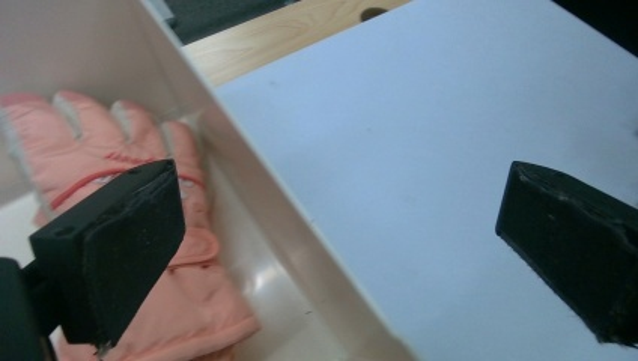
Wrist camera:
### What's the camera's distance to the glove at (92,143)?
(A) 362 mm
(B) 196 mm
B

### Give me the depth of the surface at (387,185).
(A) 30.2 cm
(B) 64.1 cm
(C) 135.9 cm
A

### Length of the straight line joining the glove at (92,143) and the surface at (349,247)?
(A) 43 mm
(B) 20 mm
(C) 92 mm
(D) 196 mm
D

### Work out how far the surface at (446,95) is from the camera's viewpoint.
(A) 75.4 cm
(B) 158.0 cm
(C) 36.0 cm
C

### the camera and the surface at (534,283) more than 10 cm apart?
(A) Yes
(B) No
A

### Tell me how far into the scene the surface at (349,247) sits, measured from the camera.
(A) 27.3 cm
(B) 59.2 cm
A

